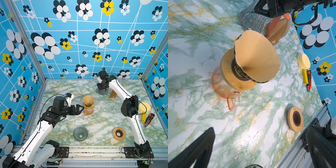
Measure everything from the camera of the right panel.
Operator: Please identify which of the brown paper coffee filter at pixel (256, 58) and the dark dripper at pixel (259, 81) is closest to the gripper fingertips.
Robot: The answer is the dark dripper.
